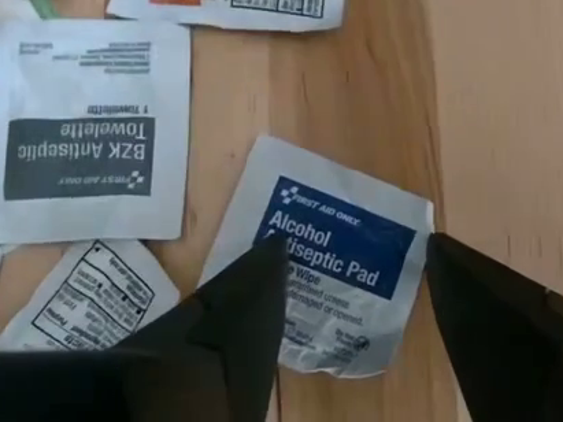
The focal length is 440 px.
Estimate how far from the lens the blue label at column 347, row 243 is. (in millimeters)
111 mm

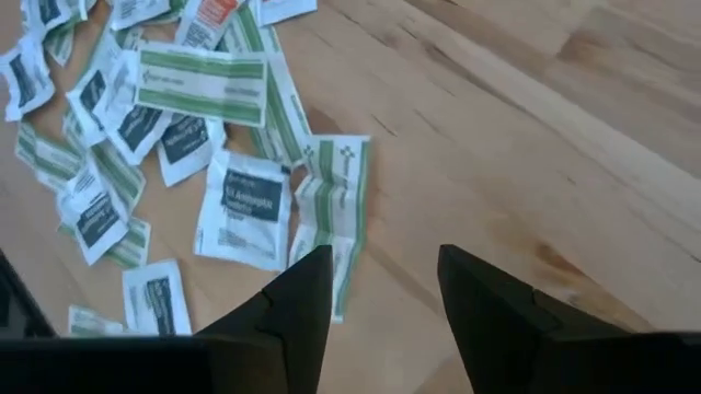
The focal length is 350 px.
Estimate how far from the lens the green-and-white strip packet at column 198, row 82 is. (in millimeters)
185 mm

